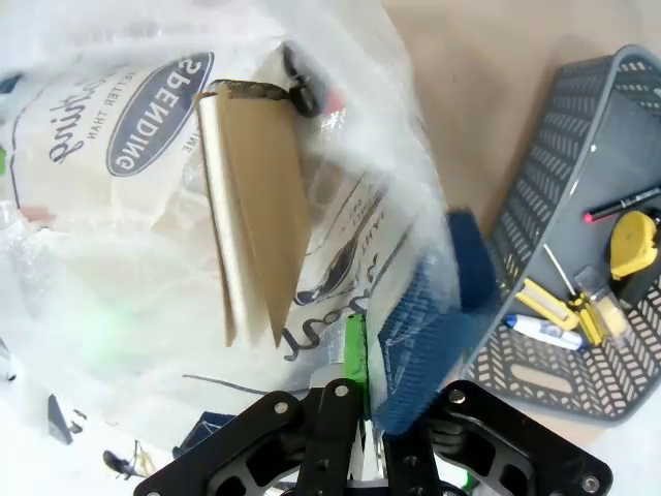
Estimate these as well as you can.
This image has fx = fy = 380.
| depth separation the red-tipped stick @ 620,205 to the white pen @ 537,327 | 7 cm |
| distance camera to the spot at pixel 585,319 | 36 cm |
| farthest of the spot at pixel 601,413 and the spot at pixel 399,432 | the spot at pixel 601,413 |
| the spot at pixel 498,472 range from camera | 8 cm |
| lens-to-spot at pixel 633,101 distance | 26 cm |
